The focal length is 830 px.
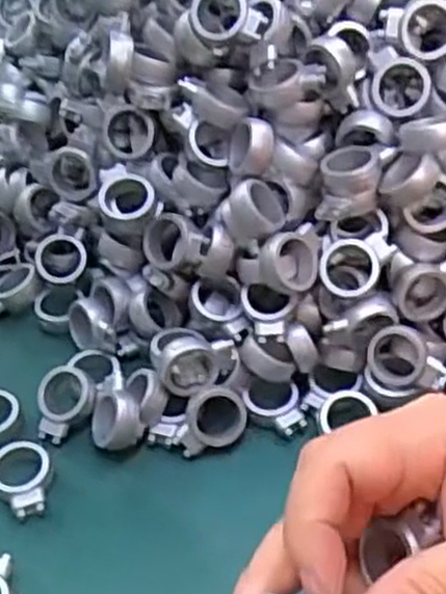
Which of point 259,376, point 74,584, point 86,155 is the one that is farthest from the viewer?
point 86,155

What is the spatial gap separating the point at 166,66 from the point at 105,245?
89 millimetres

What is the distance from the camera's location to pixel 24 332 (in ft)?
1.371

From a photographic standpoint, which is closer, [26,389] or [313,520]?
[313,520]

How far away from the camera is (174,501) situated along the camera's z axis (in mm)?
346

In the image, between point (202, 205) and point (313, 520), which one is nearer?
point (313, 520)

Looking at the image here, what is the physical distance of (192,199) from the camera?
38.1cm

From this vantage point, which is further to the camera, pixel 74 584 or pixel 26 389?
pixel 26 389

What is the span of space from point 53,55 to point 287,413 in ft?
0.859

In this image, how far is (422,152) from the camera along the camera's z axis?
1.158 ft

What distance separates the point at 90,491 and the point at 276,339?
10.4 centimetres

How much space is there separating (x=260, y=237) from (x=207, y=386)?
7.0cm

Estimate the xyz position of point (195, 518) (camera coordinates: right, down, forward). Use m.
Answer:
(-0.011, 0.092, 0.339)

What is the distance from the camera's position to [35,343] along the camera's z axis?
0.412m

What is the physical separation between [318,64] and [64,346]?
17.8 centimetres

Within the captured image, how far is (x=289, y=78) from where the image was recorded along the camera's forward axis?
0.377 meters

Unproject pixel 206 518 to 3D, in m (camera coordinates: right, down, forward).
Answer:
(-0.007, 0.093, 0.340)

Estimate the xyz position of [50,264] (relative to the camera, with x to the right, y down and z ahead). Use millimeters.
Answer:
(-89, -17, 432)

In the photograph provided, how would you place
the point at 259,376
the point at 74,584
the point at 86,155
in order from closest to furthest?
the point at 74,584 < the point at 259,376 < the point at 86,155

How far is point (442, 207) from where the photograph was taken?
14.56 inches

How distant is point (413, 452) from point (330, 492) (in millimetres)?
27

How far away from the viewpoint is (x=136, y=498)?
34.9 cm

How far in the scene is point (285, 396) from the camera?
14.75 inches
